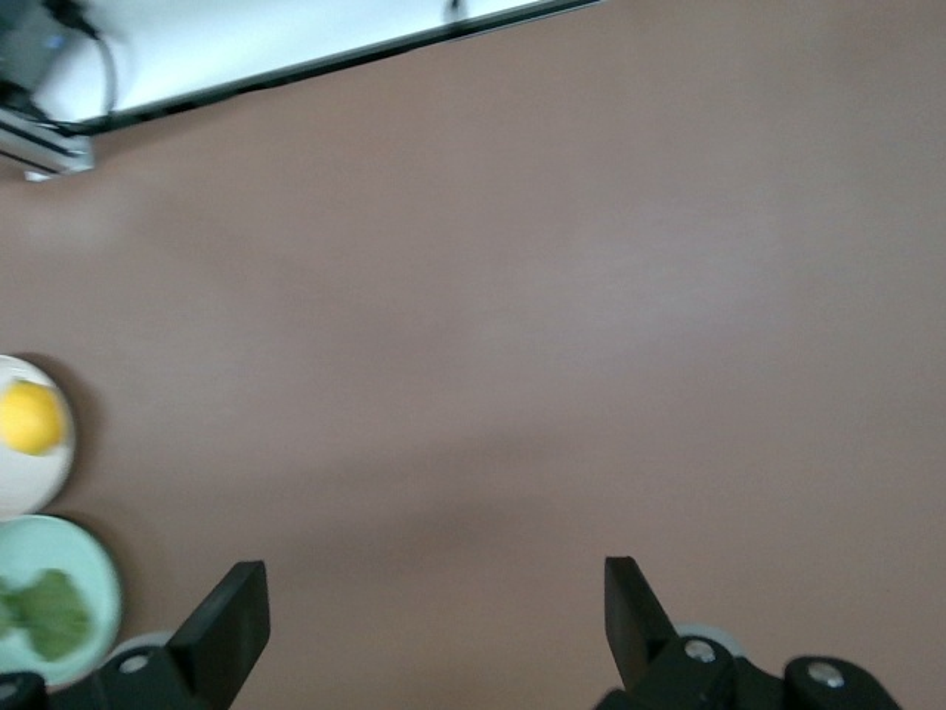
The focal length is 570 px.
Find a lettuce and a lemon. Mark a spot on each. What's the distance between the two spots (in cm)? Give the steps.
Lettuce: pixel (49, 616), depth ≈ 68.7 cm
Lemon: pixel (31, 419), depth ≈ 65.6 cm
Offset across the image ≈ 24.1 cm
Depth offset = 68.7 - 65.6 = 3.1 cm
Total distance = √(offset across the image² + depth offset²) = √(24.1² + 3.1²) = 24.3 cm
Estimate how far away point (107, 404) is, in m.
0.683
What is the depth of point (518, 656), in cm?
61.0
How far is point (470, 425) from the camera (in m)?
0.622
